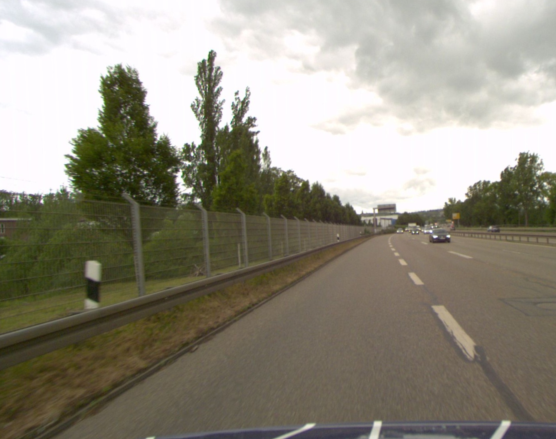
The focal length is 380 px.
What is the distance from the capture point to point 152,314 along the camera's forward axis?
6.14 metres

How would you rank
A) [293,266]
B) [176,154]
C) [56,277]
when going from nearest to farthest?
[56,277], [176,154], [293,266]

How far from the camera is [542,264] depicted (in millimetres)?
12019

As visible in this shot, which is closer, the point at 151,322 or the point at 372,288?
the point at 151,322

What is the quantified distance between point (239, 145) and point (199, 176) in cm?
1328

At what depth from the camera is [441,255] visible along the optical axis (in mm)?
17558

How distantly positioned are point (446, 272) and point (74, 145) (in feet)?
37.8

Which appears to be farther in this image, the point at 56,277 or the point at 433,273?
the point at 433,273

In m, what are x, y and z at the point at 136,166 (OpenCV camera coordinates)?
(-3.58, -1.40, 11.77)

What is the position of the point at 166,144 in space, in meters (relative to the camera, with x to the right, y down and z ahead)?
(-3.04, -2.19, 12.57)

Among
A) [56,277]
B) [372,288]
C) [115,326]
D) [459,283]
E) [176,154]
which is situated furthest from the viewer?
[176,154]

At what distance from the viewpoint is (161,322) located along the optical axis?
22.2ft

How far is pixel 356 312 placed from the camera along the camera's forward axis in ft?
25.1

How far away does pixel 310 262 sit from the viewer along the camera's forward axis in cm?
1752

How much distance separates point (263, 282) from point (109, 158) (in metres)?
5.22

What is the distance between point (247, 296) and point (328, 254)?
1297 cm

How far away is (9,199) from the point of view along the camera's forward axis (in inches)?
213

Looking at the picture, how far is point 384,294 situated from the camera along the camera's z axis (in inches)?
370

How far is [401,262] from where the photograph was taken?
15440 millimetres

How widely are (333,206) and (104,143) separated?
33264mm

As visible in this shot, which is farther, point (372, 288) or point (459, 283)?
point (372, 288)

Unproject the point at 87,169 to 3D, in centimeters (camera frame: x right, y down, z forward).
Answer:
(-464, -127, 1156)

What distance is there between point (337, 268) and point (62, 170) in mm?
9921
